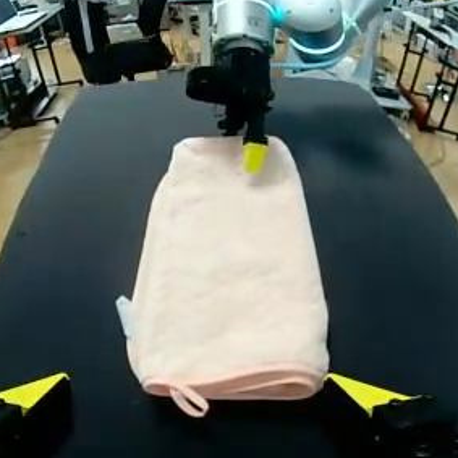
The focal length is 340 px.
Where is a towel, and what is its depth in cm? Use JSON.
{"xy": [227, 318], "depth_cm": 30.6}
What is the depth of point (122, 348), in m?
0.331
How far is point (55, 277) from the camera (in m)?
0.385
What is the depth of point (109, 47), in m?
1.673
